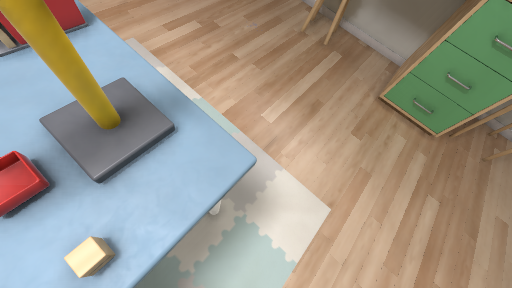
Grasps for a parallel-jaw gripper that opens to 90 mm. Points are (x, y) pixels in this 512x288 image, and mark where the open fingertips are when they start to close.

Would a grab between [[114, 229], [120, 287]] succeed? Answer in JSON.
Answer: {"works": false, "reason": "slips"}

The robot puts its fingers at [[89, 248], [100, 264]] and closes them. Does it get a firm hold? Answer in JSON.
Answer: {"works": false, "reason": "too_narrow"}

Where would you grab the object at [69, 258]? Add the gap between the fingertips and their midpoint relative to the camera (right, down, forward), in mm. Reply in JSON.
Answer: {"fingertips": [[75, 239], [112, 276]], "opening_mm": 79, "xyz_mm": [-233, 163, 303]}

